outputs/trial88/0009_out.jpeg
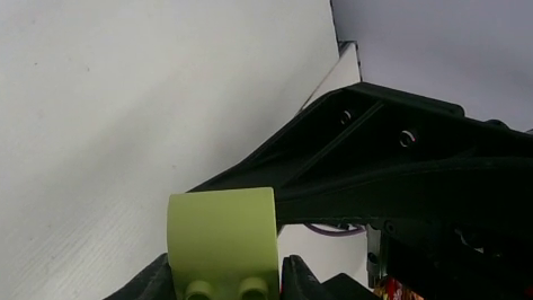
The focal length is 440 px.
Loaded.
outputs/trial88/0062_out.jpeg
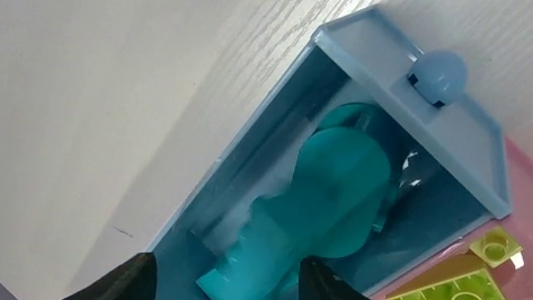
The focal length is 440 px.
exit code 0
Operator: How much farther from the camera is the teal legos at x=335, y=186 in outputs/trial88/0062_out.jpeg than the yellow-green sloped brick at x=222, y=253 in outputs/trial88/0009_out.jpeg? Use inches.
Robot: 2.1 inches
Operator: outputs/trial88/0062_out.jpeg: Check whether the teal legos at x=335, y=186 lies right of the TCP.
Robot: yes
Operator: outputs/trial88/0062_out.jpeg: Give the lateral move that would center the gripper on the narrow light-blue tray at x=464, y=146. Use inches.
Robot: right: 2.8 inches
